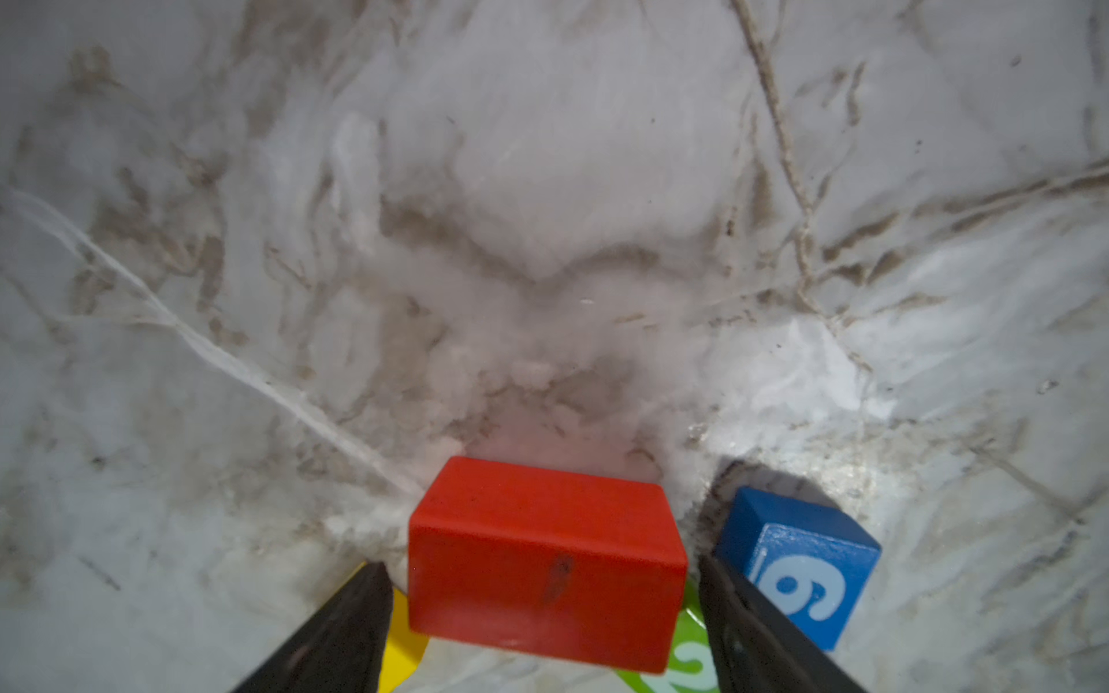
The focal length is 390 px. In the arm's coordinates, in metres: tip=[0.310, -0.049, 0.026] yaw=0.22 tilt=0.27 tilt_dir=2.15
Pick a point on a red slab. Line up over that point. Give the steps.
Red slab: at (545, 558)
Spot straight below the gripper: (544, 591)
Gap right in the picture ≈ 0.000 m
Gap up in the picture ≈ 0.013 m
Picture right, in the arm's axes = (cos(yaw), sin(yaw)) = (cos(0.22), sin(0.22)) = (0.976, 0.218)
Picture up, in the arm's axes = (-sin(yaw), cos(yaw)) = (-0.218, 0.976)
Move = gap right * picture right + gap up * picture up = 0.000 * (0.976, 0.218) + 0.013 * (-0.218, 0.976) = (-0.003, 0.013) m
Target = tip + move = (0.310, -0.049) + (-0.003, 0.013) = (0.307, -0.036) m
Distance to move = sqrt((-0.003)^2 + 0.013^2) = 0.013 m
Already lined up (within 0.02 m)? 0.013 < 0.02, so yes
